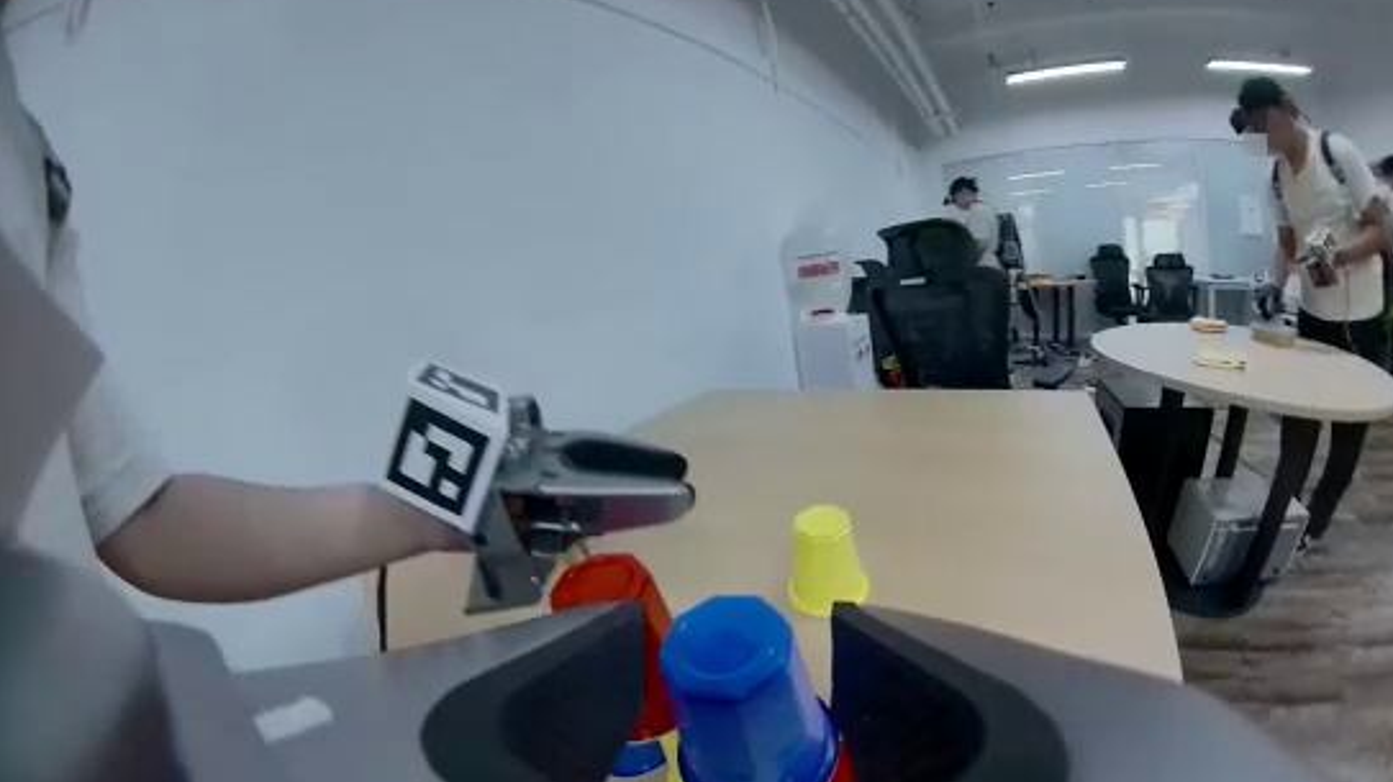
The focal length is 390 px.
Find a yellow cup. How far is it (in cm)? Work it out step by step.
Position in the image: (829, 575)
Edges: (794, 569), (856, 550)
Apparent span = √((856 - 794)² + (569 - 550)²) = 65 px
Physical span ≈ 5.3 cm
Distance from the camera = focal length · physical span / apparent span = 390 · 5.3 / 65 = 31.8 cm
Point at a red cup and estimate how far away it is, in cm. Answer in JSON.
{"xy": [609, 578], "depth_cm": 17.1}
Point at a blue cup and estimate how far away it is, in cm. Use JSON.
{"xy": [755, 734], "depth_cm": 11.5}
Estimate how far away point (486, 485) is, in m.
0.189
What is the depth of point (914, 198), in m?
3.938
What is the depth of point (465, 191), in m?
0.724
